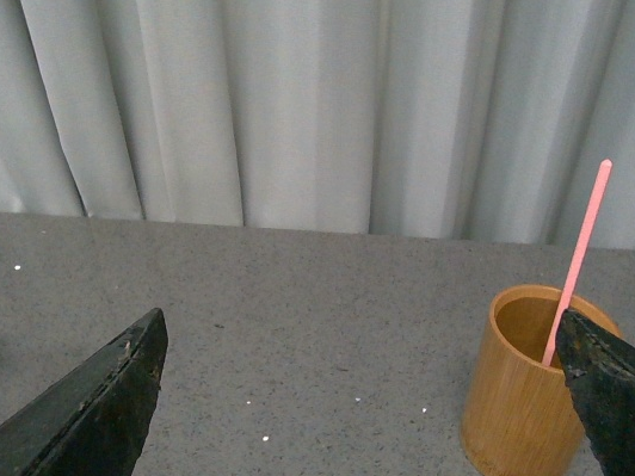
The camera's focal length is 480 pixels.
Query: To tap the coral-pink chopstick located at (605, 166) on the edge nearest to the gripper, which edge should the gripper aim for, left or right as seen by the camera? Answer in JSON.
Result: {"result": "left"}
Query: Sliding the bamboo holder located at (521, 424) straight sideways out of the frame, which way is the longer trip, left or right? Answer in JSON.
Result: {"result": "left"}
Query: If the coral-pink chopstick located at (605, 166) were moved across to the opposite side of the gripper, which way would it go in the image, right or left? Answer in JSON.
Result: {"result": "left"}
